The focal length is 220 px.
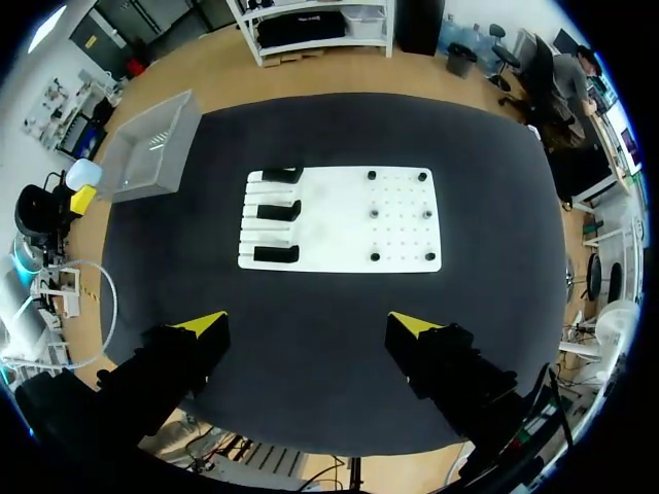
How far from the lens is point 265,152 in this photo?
1.158 ft

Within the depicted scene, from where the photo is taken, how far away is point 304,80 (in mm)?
1322

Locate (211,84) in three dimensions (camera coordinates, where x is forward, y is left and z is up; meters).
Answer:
(1.489, 0.982, 1.465)

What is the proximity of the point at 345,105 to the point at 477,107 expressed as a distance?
1.543 meters

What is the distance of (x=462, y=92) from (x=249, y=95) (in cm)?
167.9

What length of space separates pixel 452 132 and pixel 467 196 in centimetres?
13.1

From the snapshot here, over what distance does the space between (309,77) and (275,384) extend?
1797 millimetres

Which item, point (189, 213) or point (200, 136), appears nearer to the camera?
point (189, 213)

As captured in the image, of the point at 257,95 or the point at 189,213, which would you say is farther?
the point at 257,95

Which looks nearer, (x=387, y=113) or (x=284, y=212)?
(x=284, y=212)

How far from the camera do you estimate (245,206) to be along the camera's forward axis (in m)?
0.332

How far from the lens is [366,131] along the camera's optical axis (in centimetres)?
33.2

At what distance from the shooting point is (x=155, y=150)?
428 millimetres

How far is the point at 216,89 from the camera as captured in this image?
145.8cm

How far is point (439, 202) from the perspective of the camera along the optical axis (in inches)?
11.47

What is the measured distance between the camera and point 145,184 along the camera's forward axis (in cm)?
30.2

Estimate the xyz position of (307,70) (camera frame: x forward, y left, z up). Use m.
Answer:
(1.345, 0.069, 1.350)

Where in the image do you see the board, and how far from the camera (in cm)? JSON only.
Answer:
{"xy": [330, 227], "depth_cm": 30.6}
